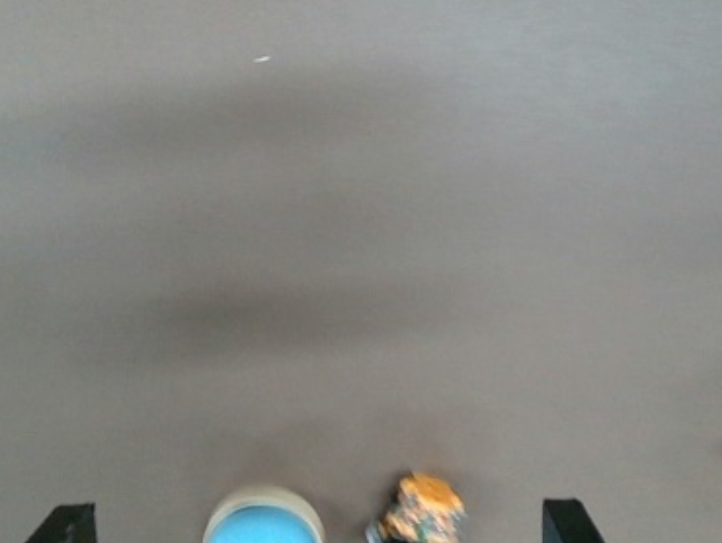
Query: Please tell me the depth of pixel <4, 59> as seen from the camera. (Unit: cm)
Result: 35.7 centimeters
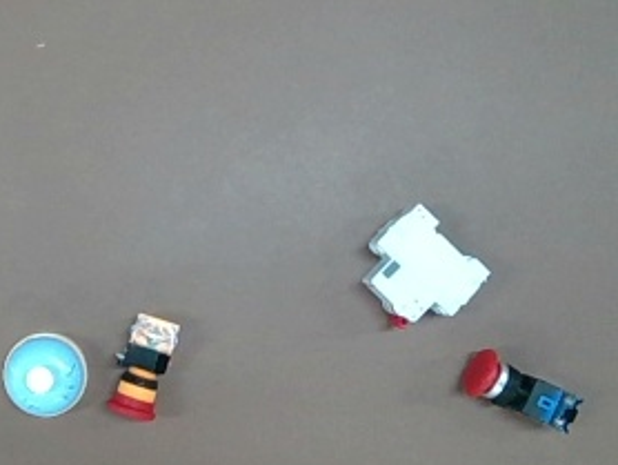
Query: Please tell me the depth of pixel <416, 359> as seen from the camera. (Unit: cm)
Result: 68.0 centimeters
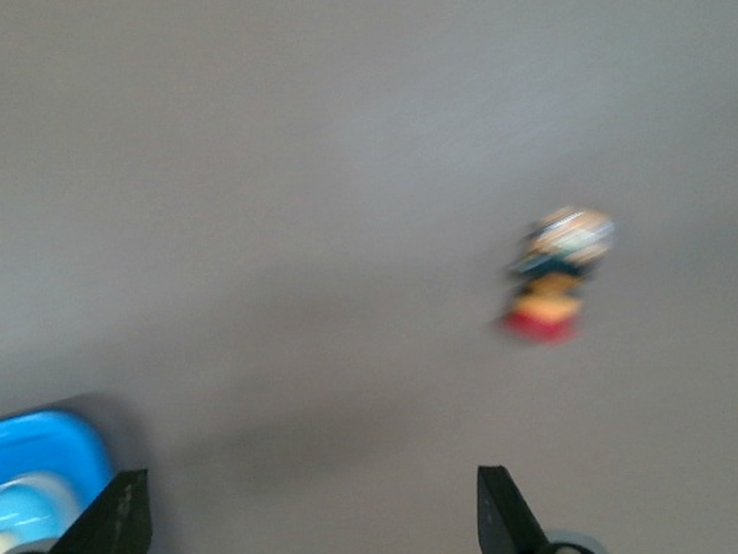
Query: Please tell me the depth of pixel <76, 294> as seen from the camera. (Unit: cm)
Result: 36.9 centimeters
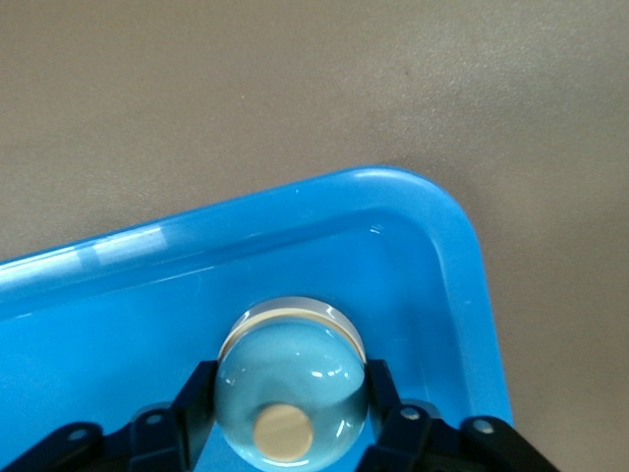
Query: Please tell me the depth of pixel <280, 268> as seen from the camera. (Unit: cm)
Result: 15.3 centimeters
